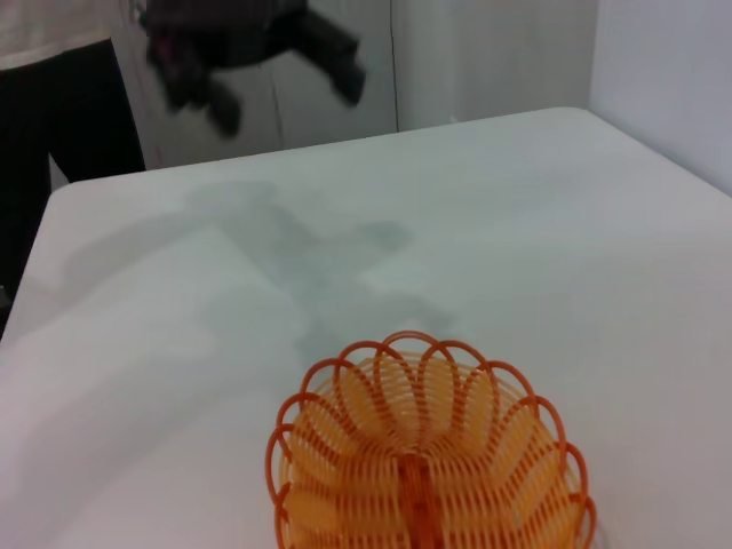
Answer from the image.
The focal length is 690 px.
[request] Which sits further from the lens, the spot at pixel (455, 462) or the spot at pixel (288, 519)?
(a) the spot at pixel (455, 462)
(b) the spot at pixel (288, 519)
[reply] (a)
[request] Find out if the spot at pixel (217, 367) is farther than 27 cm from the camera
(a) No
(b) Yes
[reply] (b)
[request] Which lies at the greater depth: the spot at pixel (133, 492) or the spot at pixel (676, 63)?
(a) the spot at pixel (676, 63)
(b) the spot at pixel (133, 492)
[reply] (a)
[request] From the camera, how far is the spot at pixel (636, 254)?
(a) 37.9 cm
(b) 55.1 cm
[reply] (b)
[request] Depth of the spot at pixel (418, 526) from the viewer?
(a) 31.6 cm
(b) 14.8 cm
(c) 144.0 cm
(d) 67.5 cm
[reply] (a)
